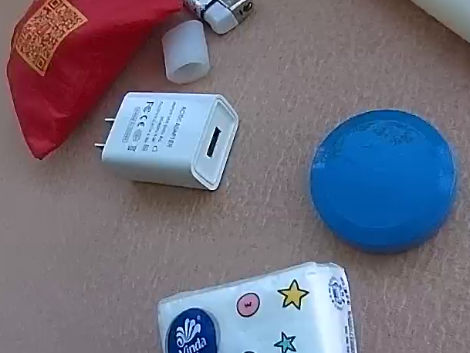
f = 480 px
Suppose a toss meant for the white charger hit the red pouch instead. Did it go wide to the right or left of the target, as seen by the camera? Left.
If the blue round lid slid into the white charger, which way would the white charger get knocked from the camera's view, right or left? Left.
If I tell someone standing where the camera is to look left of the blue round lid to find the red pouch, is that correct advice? Yes.
